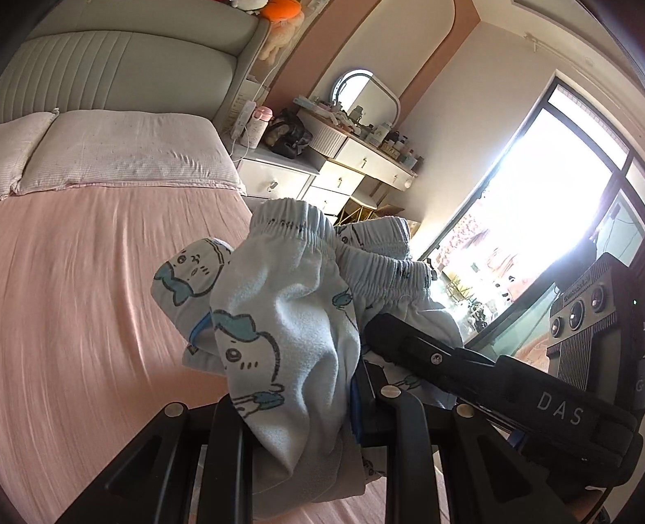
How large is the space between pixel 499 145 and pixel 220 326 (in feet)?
6.127

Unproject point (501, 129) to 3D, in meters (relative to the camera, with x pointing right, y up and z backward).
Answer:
(1.194, 0.912, -1.213)

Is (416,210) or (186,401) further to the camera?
(416,210)

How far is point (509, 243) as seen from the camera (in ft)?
6.846

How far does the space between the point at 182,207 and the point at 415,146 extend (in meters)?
1.693

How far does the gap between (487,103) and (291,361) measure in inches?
79.00

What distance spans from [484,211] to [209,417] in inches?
109.18

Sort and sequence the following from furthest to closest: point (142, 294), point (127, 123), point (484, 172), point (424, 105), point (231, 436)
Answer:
point (424, 105), point (484, 172), point (127, 123), point (142, 294), point (231, 436)

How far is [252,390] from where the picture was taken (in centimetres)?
6.8

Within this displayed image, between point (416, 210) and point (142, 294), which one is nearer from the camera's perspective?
point (142, 294)

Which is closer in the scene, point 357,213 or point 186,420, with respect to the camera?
point 186,420

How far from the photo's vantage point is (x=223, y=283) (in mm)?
80

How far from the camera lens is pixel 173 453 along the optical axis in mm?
45

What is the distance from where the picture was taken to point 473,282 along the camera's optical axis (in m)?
2.416

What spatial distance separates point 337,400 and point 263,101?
3.844ft

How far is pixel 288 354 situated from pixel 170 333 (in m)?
0.308

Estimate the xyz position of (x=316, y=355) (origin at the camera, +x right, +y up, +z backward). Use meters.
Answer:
(-0.002, -0.029, -0.076)

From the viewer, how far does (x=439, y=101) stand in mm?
1477

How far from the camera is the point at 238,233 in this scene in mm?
541

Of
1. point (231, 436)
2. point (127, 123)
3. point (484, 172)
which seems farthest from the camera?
point (484, 172)

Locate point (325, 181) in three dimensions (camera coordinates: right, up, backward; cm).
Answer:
(1.5, 40.1, -122.6)

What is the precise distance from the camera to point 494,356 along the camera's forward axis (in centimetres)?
150.4

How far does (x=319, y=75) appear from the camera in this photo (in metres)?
1.082
